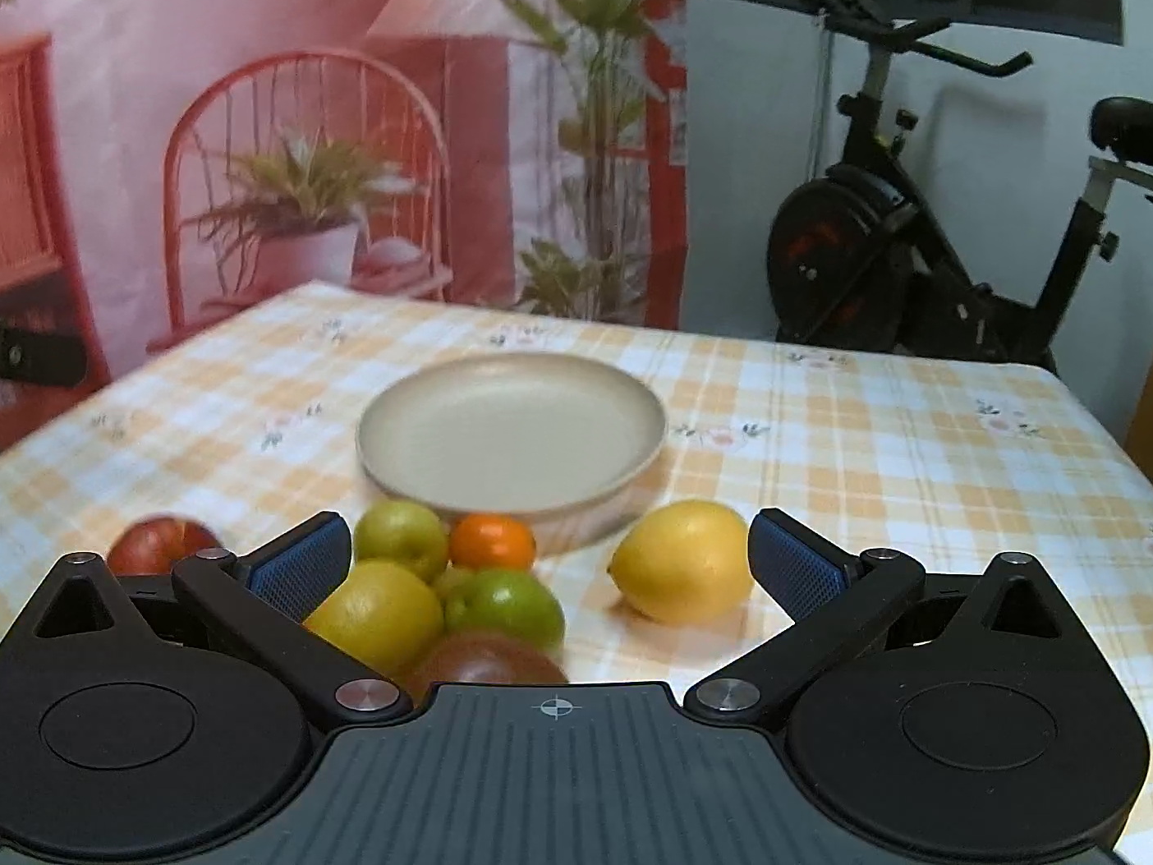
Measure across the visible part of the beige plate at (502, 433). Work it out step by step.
Actual span ≈ 19.6 cm
Edges: (357, 433), (664, 433)
Span in pixels = 664 − 357 = 307 px
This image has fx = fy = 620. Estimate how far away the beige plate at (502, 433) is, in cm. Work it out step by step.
Depth = focal length × actual span / span in pixels = 620 × 19.6 / 307 = 39.6 cm
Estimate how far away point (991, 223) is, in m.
1.149
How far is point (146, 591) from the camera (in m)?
0.078
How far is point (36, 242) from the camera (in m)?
0.555
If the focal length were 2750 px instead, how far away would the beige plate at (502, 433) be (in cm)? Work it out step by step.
Depth = focal length × actual span / span in pixels = 2750 × 19.6 / 307 = 175.6 cm
